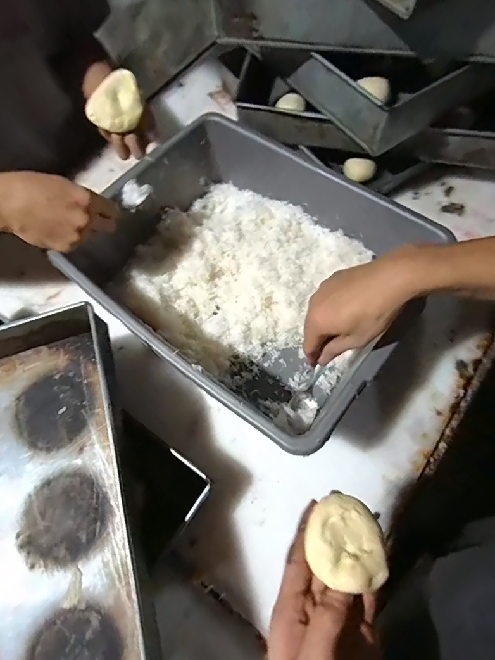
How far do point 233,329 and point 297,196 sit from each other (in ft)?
0.696

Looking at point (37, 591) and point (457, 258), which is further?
point (37, 591)

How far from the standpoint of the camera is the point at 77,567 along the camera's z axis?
363mm

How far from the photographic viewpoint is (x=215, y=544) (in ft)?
1.359

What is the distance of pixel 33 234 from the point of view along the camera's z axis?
0.384 m

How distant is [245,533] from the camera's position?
42.2 cm

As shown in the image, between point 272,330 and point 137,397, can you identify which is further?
point 272,330

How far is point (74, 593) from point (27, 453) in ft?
0.487

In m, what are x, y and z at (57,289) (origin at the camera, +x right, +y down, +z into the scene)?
(-0.288, -0.062, 0.564)

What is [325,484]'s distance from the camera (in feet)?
1.449

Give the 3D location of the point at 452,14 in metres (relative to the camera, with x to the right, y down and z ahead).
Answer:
(0.213, -0.327, 0.386)

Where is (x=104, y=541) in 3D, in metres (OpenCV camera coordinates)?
(-0.142, 0.210, 0.371)

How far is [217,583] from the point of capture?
0.401 m

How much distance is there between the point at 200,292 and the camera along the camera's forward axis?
517mm

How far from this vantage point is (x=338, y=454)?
0.452 metres

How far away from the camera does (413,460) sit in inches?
17.40

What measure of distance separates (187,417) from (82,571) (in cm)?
18.2

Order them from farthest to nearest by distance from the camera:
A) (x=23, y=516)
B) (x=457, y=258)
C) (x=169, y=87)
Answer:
(x=169, y=87) > (x=23, y=516) > (x=457, y=258)

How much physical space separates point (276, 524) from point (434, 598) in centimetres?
16.7

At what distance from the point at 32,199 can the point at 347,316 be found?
0.324m

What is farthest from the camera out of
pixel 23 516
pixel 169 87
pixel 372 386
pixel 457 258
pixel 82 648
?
pixel 169 87

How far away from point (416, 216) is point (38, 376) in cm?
48.2
